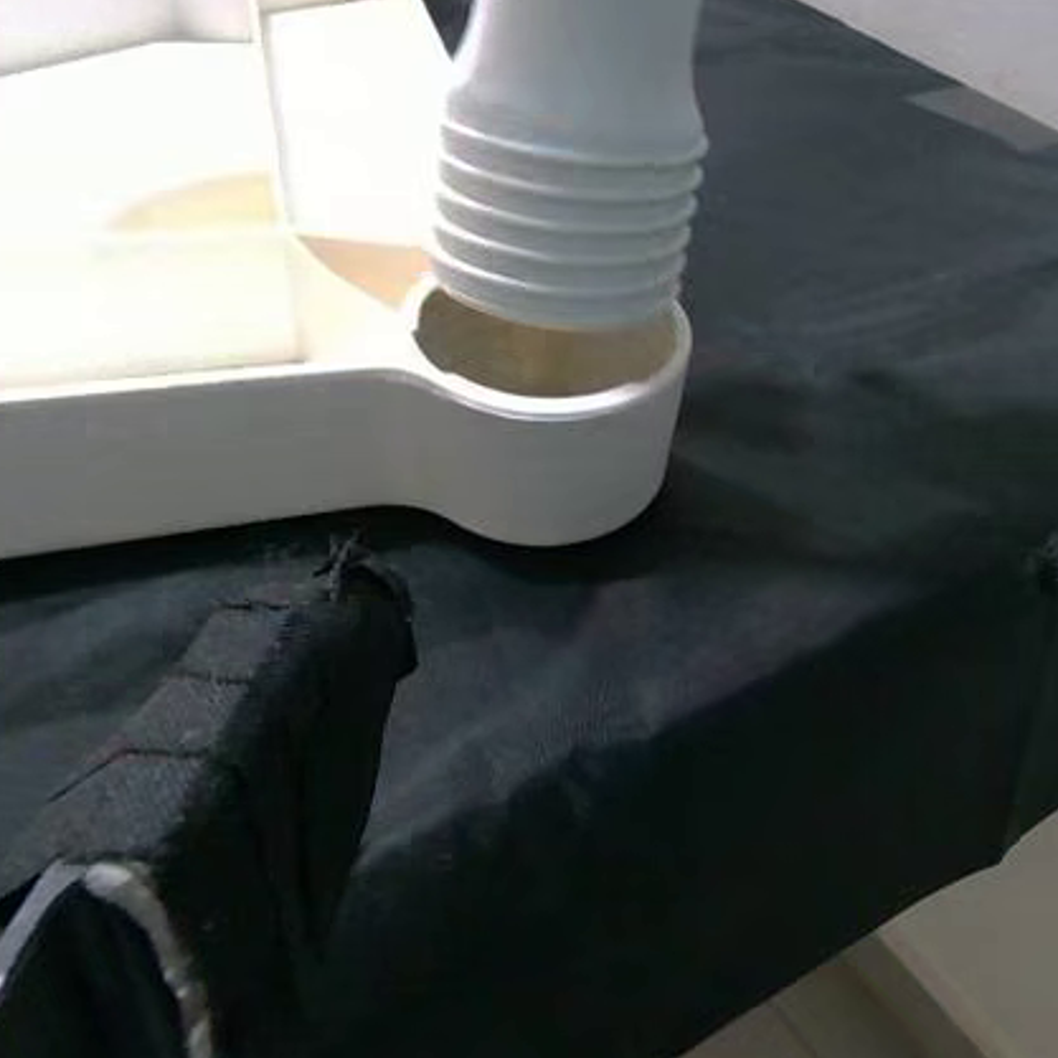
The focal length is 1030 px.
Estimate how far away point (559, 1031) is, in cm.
17.9
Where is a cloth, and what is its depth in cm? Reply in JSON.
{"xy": [691, 744], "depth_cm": 16.9}
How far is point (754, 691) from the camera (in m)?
0.177
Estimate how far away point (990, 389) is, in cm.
24.4
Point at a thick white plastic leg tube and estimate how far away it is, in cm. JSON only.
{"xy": [572, 135], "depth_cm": 15.1}
